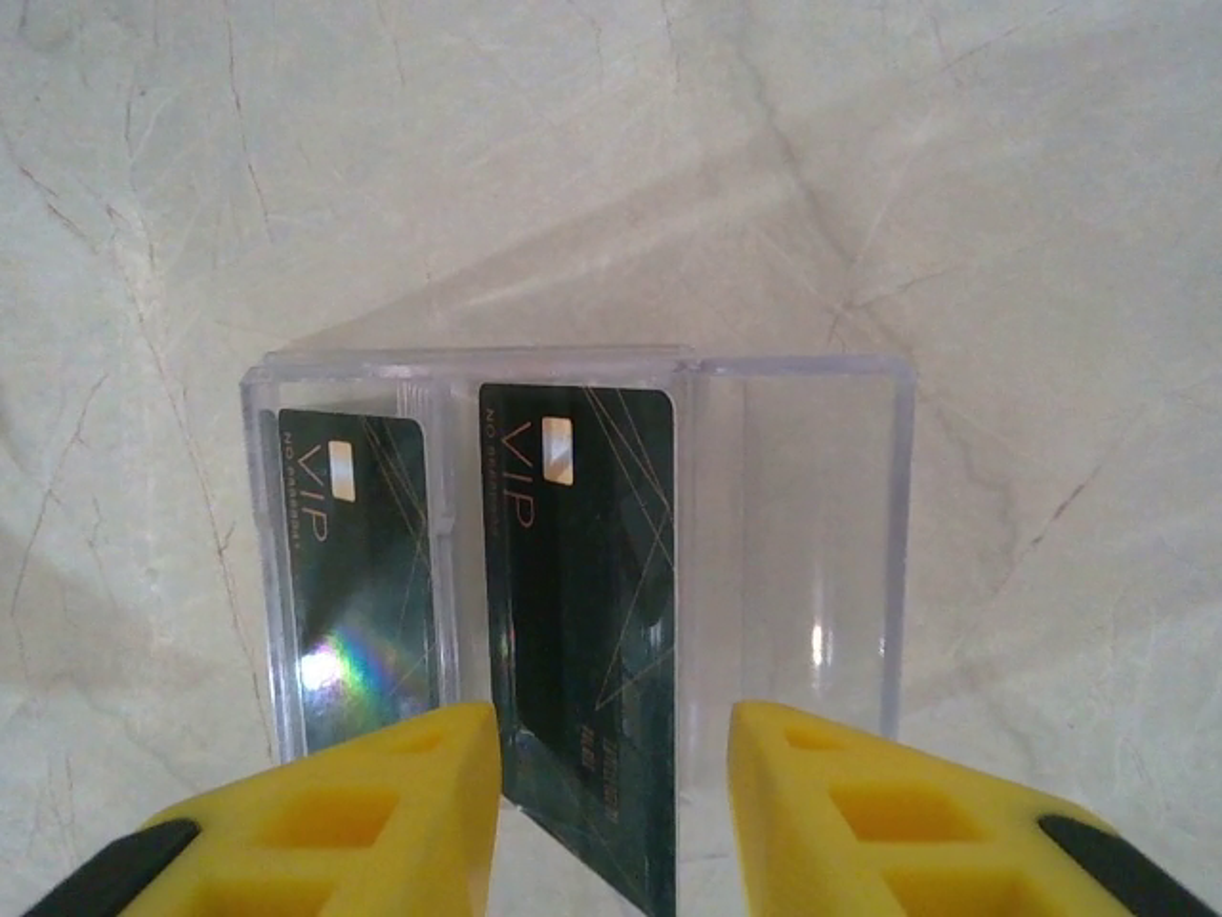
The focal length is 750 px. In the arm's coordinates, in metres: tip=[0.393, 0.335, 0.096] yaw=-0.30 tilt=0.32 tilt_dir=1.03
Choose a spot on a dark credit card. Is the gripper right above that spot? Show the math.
Dark credit card: at (579, 459)
Going straight down, the gripper lands at: (598, 649)
Error right in the picture: about -0.002 m
Error up in the picture: about 0.032 m
Picture right, in the arm's axes = (cos(yaw), sin(yaw)) = (cos(-0.30), sin(-0.30)) = (0.955, -0.296)
Picture up, in the arm's axes = (-sin(yaw), cos(yaw)) = (0.296, 0.955)
Move = error right * picture right + error up * picture up = -0.002 * (0.955, -0.296) + 0.032 * (0.296, 0.955) = (0.008, 0.031) m
Target = tip + move = (0.393, 0.335) + (0.008, 0.031) = (0.401, 0.366) m
Length of the move = sqrt(0.008^2 + 0.031^2) = 0.032 m
Lined up (within 0.02 m)? 0.032 >= 0.02, so no
